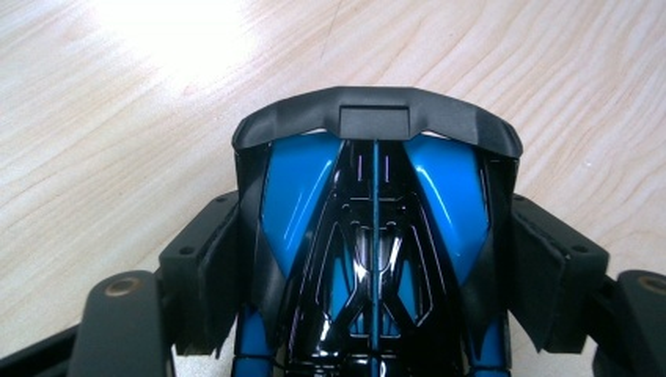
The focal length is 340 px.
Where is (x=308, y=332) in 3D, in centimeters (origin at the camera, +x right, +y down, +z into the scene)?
(-0.5, 3.2, 7.5)

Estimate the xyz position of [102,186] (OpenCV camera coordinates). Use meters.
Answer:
(-0.089, -0.001, 0.130)

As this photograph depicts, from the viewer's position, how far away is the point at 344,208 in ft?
0.26

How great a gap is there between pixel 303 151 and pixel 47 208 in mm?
111

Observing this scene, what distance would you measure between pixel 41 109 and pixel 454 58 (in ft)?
0.61

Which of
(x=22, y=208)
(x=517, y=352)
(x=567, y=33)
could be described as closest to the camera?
(x=517, y=352)

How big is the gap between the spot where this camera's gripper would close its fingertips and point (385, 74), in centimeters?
7.3

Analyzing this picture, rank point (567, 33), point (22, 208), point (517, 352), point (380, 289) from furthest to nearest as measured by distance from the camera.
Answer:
point (567, 33) > point (22, 208) > point (517, 352) > point (380, 289)

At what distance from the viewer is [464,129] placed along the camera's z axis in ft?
0.25

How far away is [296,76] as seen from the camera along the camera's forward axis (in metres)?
0.15

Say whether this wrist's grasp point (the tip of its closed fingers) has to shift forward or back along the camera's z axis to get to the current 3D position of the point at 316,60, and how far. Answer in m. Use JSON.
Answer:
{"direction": "forward", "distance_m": 0.044}

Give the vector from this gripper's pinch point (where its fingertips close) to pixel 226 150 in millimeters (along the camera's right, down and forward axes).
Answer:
(-53, -23, 24)

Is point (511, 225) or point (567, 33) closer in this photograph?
point (511, 225)

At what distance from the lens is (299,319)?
7.5 cm

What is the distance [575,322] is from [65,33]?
22.7 cm

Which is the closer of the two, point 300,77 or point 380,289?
point 380,289

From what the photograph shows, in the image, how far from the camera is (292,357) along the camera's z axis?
75mm

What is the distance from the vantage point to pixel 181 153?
137mm

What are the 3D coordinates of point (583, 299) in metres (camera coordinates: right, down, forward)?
(0.047, 0.021, 0.063)

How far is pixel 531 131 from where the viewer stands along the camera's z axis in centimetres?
14.2

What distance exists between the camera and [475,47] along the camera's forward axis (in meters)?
0.16

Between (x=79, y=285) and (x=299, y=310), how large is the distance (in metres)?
0.09

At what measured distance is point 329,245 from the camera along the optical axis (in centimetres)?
7.7

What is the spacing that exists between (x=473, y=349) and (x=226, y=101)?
0.425ft

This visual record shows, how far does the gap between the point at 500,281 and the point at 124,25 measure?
7.71 inches

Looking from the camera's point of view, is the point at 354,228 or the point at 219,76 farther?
the point at 219,76

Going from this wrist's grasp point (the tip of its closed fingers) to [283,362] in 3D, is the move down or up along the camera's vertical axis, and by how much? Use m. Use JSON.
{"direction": "down", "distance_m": 0.031}
